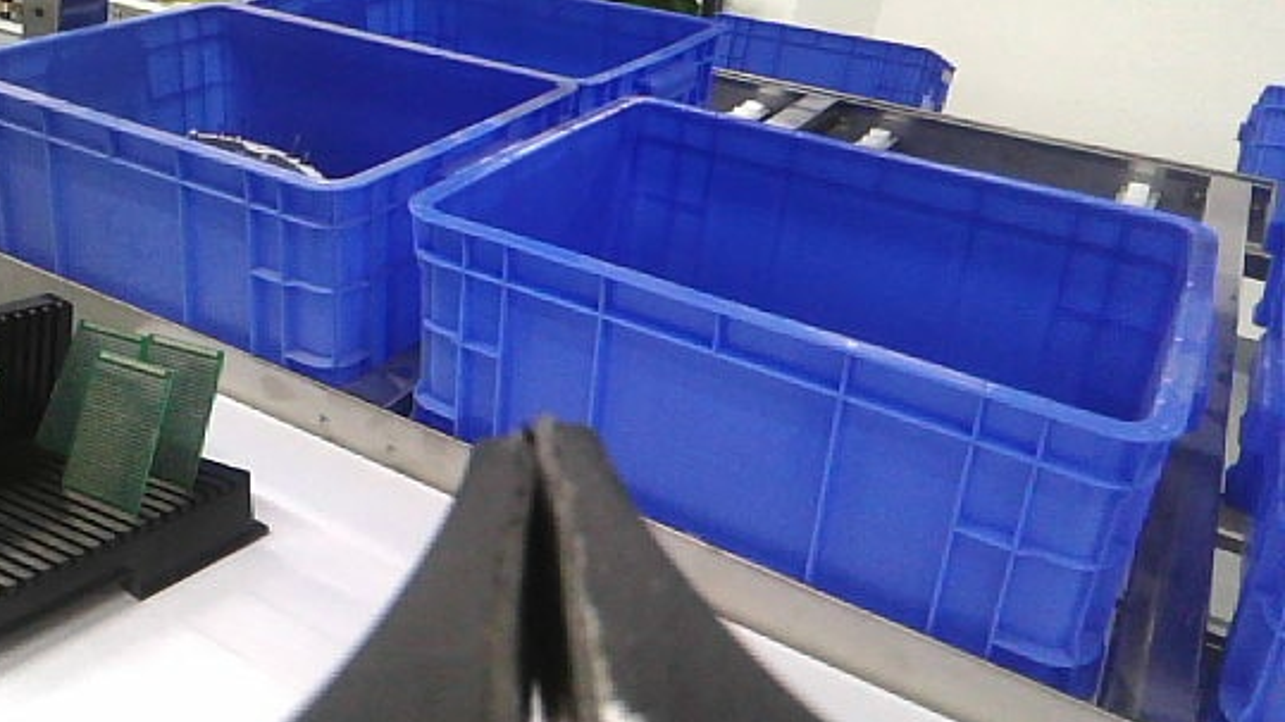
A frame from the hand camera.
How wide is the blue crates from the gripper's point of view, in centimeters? 42.2
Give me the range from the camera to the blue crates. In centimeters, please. 59.6
